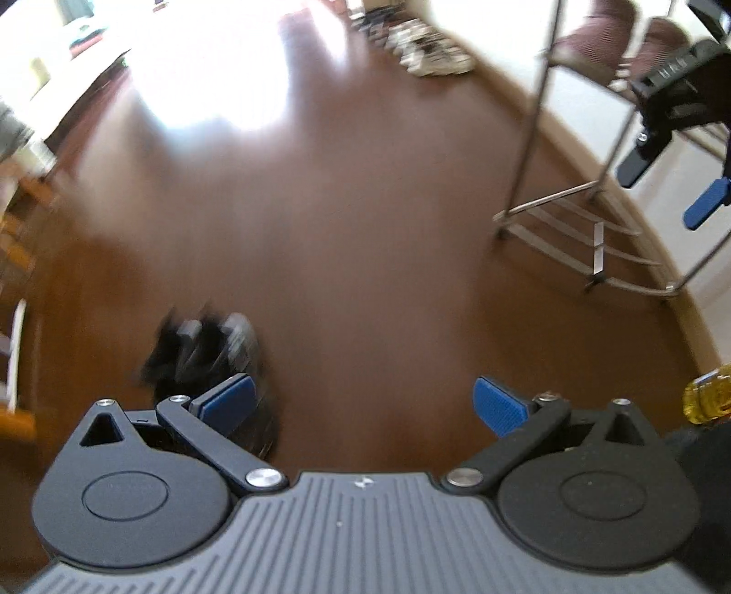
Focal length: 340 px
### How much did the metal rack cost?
I can't tell the rack's price from a photo.

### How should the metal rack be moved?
Take the shoes off first, then lift it upright by its frame.

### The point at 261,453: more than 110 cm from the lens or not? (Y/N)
N

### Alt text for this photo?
A gripper with blue-padded fingers hovers above a shiny brown floor, with shoes and a metal rack nearby.

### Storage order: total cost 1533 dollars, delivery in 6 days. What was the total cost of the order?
The total cost of the order was 1533 dollars.

